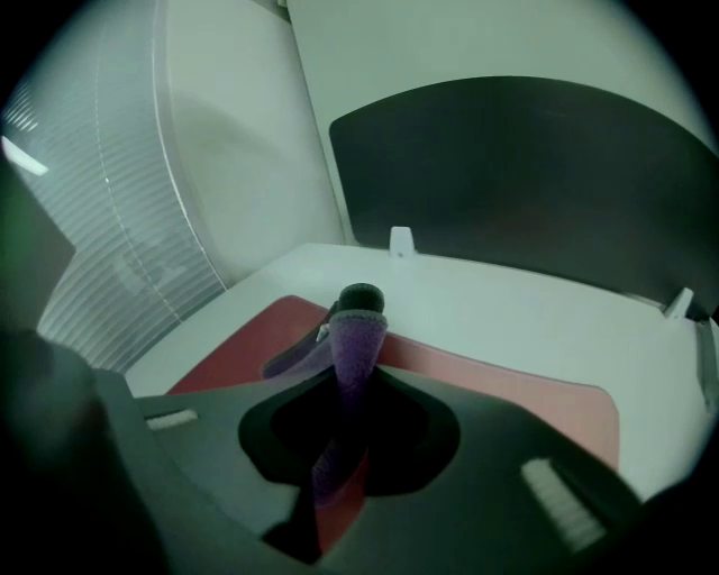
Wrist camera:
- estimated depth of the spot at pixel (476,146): 0.131 meters
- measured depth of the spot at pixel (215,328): 0.205 meters
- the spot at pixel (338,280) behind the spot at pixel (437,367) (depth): 0.129 meters
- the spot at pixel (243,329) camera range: 0.189 meters
